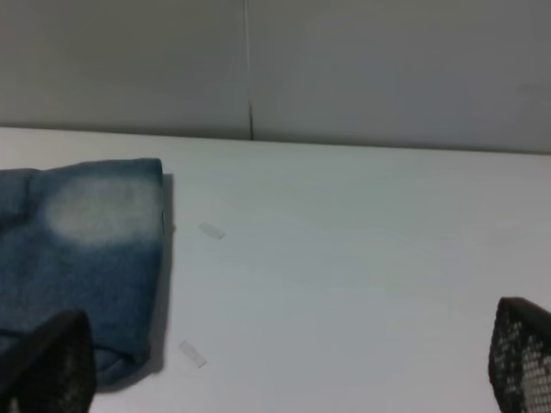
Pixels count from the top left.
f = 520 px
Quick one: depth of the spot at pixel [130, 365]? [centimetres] 45.0
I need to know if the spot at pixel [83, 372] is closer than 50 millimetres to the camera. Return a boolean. False
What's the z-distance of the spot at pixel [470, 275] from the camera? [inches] 20.9
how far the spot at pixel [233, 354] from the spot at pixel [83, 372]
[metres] 0.360
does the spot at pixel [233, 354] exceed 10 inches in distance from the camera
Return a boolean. True
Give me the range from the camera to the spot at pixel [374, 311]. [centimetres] 50.0
